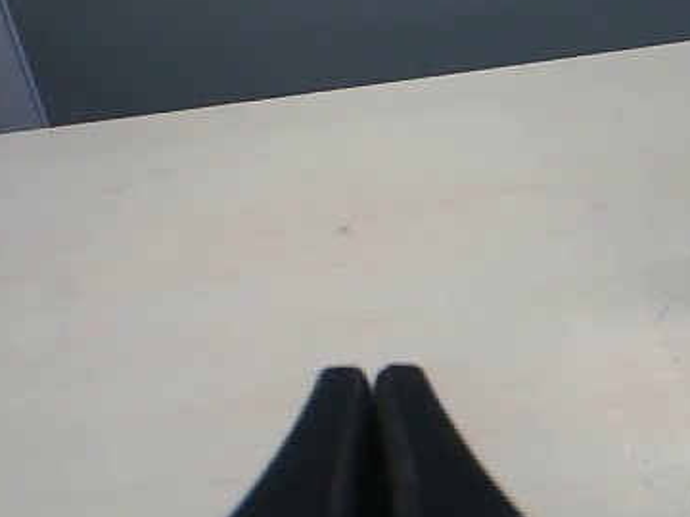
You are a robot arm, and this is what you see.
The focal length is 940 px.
Give the 3D distance separating point (89,106) and point (564,81).
Options: 58 cm | 27 cm | 122 cm | 256 cm
-> 58 cm
What distance is point (566,0) from the camera at?
Options: 259 cm | 61 cm | 99 cm | 160 cm
-> 99 cm
Point (219,410) or point (313,121), which one's closer?
Options: point (219,410) | point (313,121)
-> point (219,410)
What's the spatial distance between point (313,121) and point (219,410)?
Options: 14 cm | 30 cm
-> 30 cm
What's the distance to point (89,106) from the camera position?
Options: 104 cm | 165 cm
-> 104 cm
What depth would a depth sensor at the camera report for point (142,175)?
Options: 34 cm | 18 cm | 64 cm | 9 cm
-> 64 cm
Tell me the distance between point (142,175) and point (625,67).
Options: 36 cm | 70 cm | 50 cm
-> 36 cm
